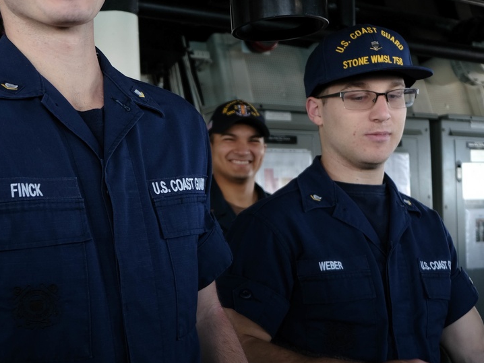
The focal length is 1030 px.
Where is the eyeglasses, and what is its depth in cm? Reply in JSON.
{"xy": [372, 97], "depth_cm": 165.1}
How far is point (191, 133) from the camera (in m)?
1.24
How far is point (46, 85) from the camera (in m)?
1.14
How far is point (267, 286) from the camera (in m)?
1.58
